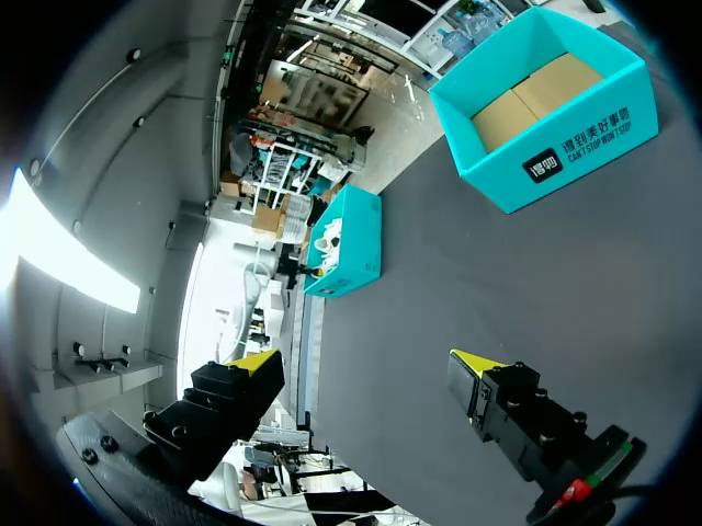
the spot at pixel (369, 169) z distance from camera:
307.4cm.
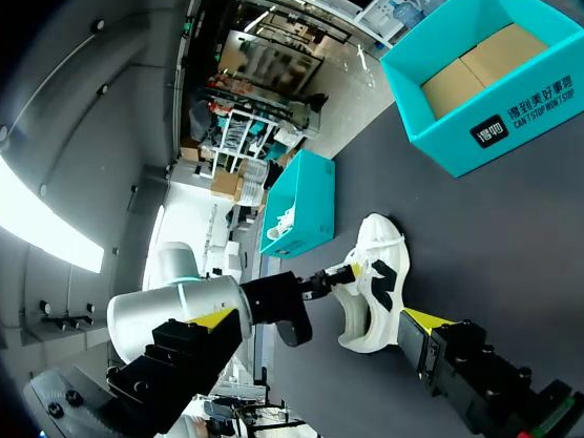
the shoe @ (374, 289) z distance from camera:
35.7cm.
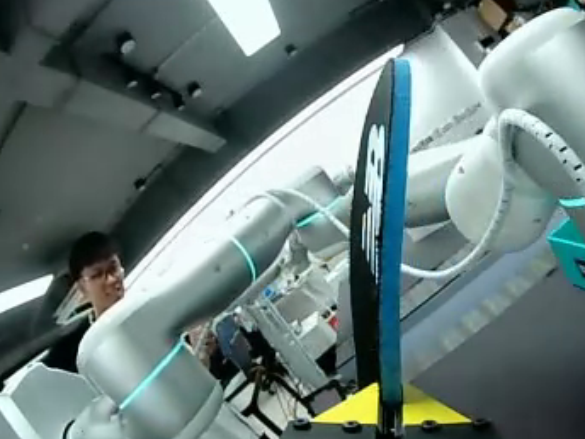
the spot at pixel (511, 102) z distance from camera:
18.4cm.
